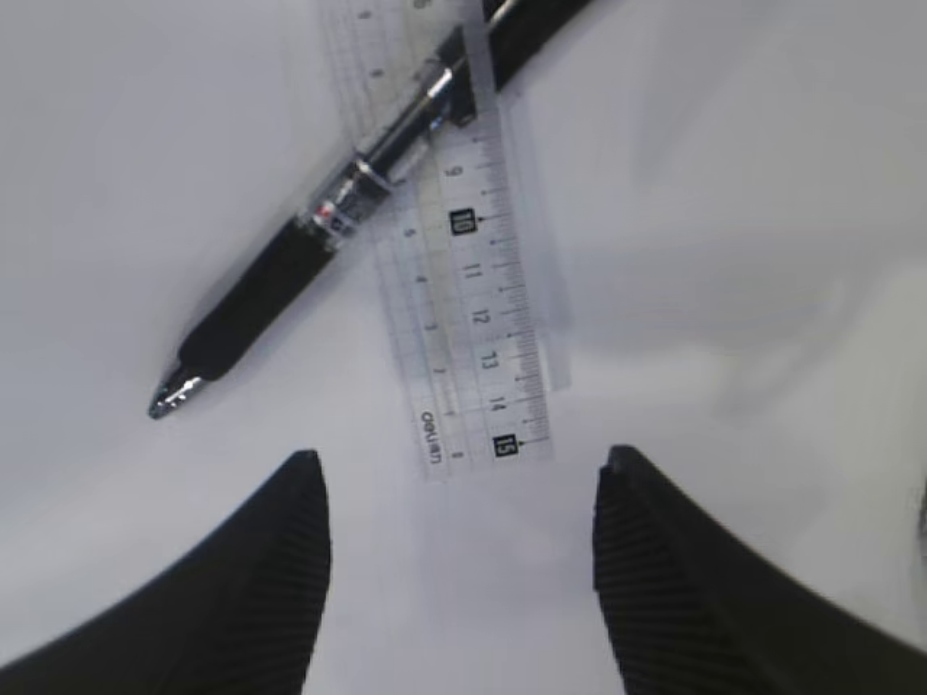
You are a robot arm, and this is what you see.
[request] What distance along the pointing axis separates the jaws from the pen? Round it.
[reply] 4 centimeters
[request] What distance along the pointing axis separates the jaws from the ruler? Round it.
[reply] 4 centimeters
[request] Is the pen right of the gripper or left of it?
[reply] Left
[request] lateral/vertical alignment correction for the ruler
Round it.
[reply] Left by 0 centimeters / up by 3 centimeters
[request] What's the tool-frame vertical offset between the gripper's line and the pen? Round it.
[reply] Up by 3 centimeters
